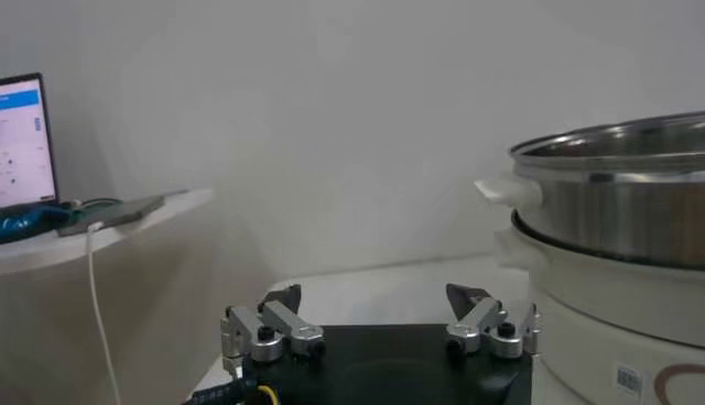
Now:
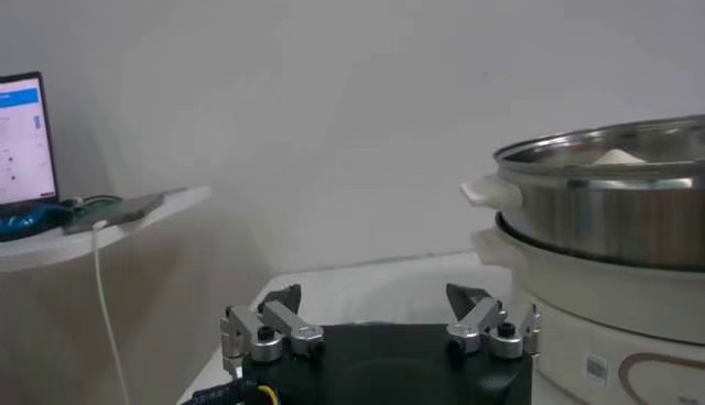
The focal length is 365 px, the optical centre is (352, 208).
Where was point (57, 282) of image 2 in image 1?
[59, 286]
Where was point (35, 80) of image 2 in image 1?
[36, 82]
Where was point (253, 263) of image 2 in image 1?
[257, 266]
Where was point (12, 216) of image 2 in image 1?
[6, 218]
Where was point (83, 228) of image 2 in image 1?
[78, 230]
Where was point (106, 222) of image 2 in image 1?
[102, 224]
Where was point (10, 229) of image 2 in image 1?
[4, 231]
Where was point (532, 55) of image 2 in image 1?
[543, 50]
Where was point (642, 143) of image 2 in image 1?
[667, 138]
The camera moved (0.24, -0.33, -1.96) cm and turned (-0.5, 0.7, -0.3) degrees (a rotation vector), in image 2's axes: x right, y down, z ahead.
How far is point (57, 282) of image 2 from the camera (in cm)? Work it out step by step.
In image 1: (59, 286)
Lens distortion: small
With the camera's turn undone = (59, 286) rotated by (0.5, -0.7, 0.3) degrees = (52, 282)
Parallax in x = 52 − 57 = -5 px, too small to triangulate
Depth ≈ 84.7 cm
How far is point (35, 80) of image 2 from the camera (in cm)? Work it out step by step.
In image 1: (36, 82)
Lens distortion: small
With the camera's turn undone = (36, 82) rotated by (0.5, -0.7, 0.3) degrees = (28, 75)
Parallax in x = 28 − 35 = -7 px, too small to triangulate
Depth ≈ 66.9 cm
